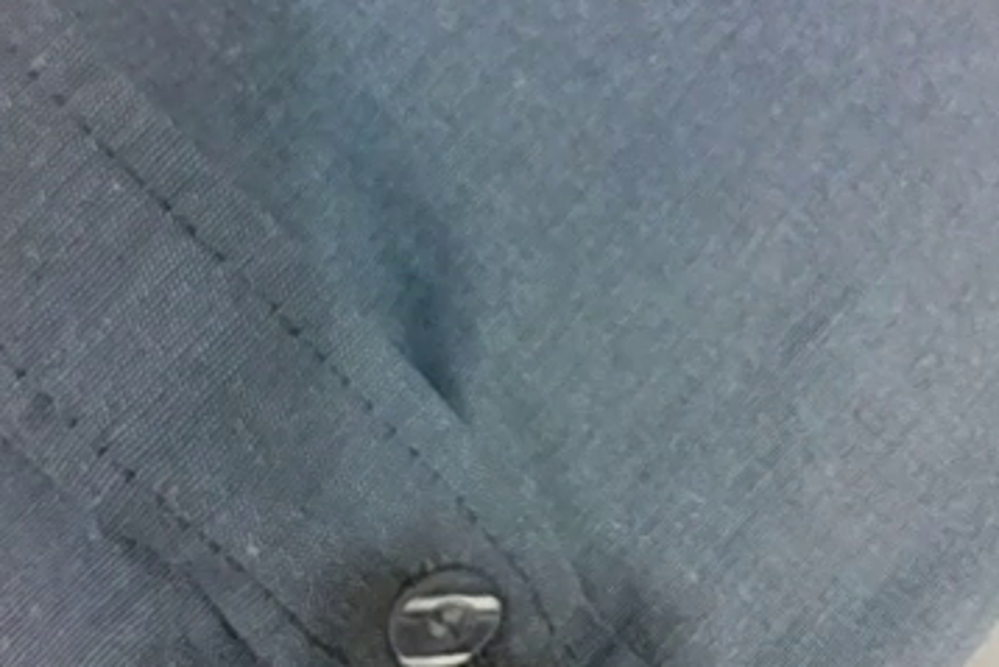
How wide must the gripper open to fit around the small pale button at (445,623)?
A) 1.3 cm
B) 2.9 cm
A)
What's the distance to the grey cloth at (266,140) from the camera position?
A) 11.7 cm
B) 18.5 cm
A)
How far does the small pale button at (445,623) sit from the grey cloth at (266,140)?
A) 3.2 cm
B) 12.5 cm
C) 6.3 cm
C)
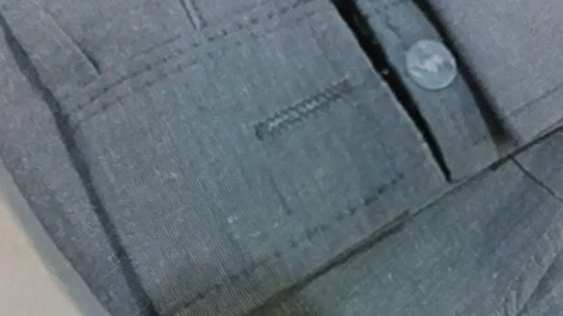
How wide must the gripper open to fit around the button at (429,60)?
1.2 cm
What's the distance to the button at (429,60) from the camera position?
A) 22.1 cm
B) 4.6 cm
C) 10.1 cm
C)
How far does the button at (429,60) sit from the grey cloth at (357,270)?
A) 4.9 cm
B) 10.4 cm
A)
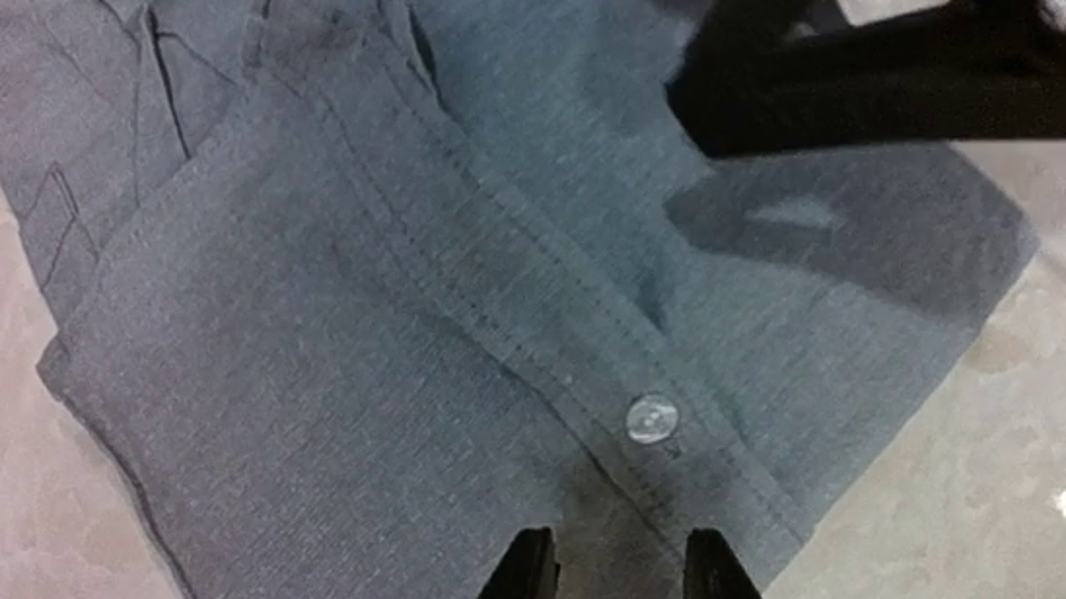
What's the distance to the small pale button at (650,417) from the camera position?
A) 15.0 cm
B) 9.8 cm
A)
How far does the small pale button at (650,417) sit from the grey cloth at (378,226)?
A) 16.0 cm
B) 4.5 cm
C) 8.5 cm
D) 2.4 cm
C)
